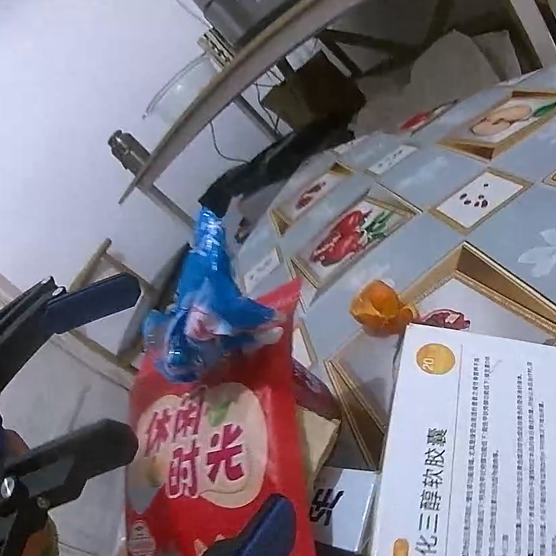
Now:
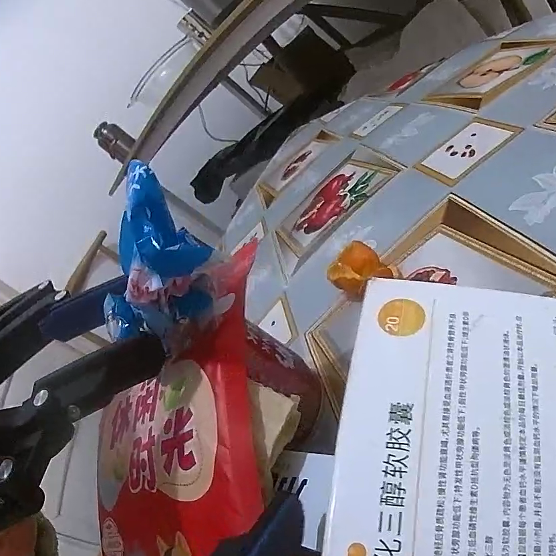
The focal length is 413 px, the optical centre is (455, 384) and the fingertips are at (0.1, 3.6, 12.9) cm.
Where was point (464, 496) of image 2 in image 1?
[486, 504]
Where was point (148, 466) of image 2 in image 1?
[189, 474]
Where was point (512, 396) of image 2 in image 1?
[524, 426]
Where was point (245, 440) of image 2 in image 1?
[293, 456]
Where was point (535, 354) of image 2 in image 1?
[542, 393]
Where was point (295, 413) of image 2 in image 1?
[334, 435]
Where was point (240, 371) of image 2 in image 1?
[289, 397]
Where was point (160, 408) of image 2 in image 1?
[204, 423]
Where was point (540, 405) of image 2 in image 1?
[546, 434]
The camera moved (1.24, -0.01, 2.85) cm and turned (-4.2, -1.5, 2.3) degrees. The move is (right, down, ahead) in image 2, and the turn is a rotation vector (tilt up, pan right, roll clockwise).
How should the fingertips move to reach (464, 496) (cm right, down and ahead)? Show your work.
In image 1: (486, 504)
Lens distortion: small
Corrected for the turn = (486, 504) rotated by (4.2, 1.5, -2.3) degrees = (500, 471)
Shift in x = 500 - 464 = 36 px
Pixels from centre = 500 - 455 = 45 px
Depth = (focal length * move right - pixels from centre * move ahead) / shift = (413 * 1.24 - 45 * 2.85) / 36 = (512.12 - 128.25) / 36 = 383.87 / 36 = 10.7 cm
Right of the camera = (x - centre x) * depth / focal length = (464 - 455) * 10.7 / 413 = 0.2 cm
Down from the camera = (y - centre y) * depth / focal length = (496 - 384) * 10.7 / 413 = 2.9 cm
Offset = (right, down, depth) - fingertips = (0.2, 2.9, 10.7) - (0.1, 3.6, 12.9) = (0.1, -0.7, -2.2) cm
Would closing now pinch that exact spot? maybe
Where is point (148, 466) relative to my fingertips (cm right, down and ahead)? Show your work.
In image 1: (189, 474)
Lens distortion: too large to triangulate
Depth ≈ 13.1 cm
Right of the camera ≈ -12.5 cm
Down from the camera ≈ 3.3 cm
Offset = (right, down, depth) - fingertips = (-12.5, 3.3, 13.1) - (0.1, 3.6, 12.9) = (-12.6, -0.3, 0.2) cm
Would closing now pinch that exact spot? no
